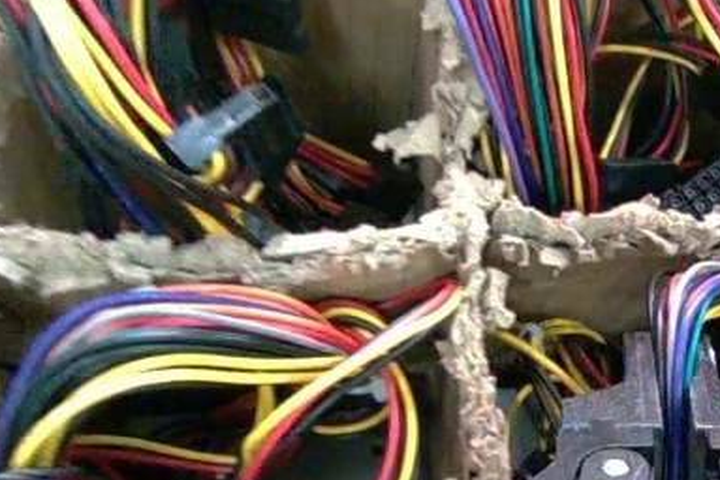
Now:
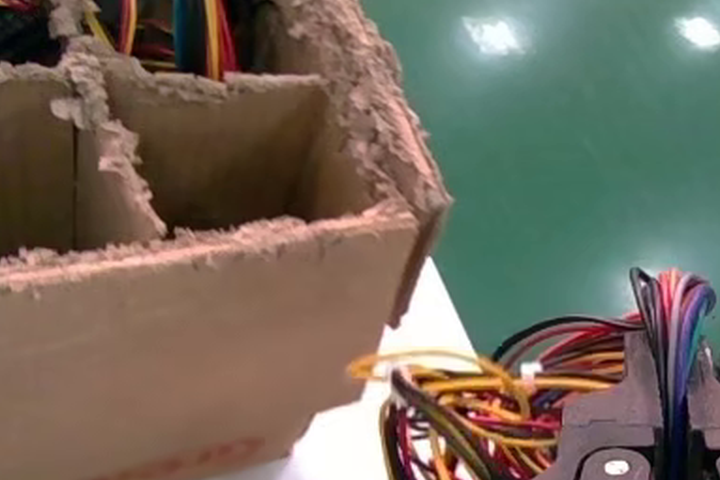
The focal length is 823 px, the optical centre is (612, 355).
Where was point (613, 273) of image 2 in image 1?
out of view
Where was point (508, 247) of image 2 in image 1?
out of view
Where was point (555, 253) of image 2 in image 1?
out of view
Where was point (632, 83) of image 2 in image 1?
out of view
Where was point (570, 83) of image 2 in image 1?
out of view
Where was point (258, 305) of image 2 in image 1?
out of view
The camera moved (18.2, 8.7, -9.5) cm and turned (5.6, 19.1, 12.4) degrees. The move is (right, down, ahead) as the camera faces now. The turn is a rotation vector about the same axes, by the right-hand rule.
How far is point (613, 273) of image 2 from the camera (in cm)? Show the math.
In image 1: out of view, so can't triangulate
Depth ≈ 165.6 cm
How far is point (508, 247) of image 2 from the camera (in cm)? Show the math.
In image 1: out of view, so can't triangulate
Depth ≈ 156.8 cm
